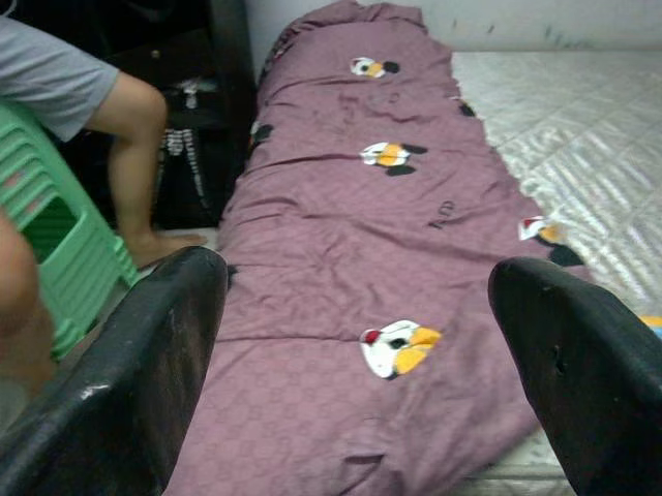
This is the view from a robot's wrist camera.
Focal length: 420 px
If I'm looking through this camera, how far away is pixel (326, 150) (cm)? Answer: around 80 cm
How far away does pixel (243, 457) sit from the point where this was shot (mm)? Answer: around 362 mm
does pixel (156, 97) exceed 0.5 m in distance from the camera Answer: yes
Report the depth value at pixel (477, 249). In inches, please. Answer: around 22 in
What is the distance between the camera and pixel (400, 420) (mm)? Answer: around 333 mm
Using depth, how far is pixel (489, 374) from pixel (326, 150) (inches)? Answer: around 22 in
